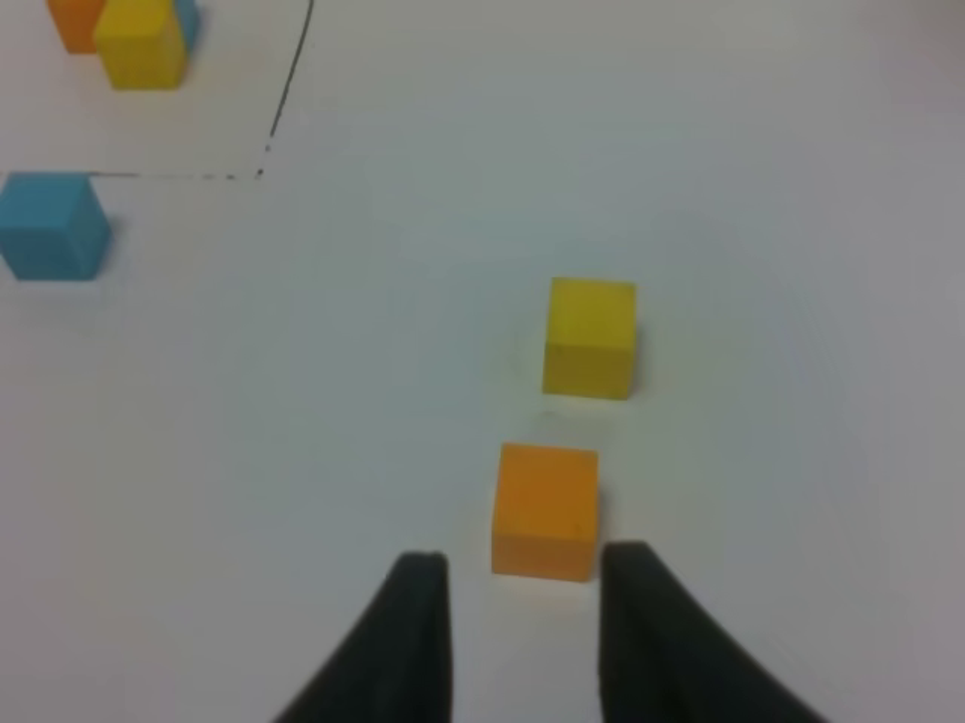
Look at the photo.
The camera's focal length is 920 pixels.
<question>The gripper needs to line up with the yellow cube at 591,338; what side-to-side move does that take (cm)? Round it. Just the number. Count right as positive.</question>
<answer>5</answer>
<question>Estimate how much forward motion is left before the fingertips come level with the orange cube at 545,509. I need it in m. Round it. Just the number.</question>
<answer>0.21</answer>
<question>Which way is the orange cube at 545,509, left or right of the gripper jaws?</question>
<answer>right</answer>
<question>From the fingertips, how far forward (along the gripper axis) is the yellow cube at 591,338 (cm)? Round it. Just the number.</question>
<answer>28</answer>
